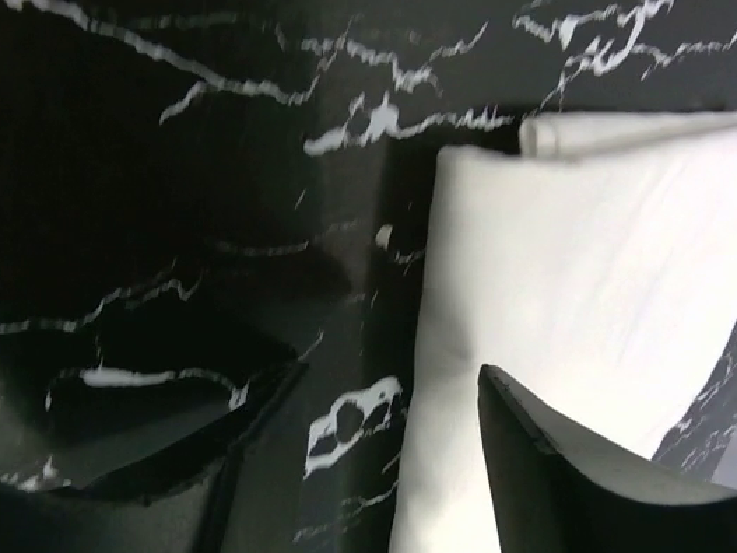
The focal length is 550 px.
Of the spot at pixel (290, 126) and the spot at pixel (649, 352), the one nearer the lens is the spot at pixel (290, 126).
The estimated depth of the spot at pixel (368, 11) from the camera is 12.2cm.
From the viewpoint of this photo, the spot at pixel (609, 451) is 8.5cm away.
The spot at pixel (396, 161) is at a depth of 14.3cm.
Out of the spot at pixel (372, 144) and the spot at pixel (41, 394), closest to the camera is the spot at pixel (41, 394).
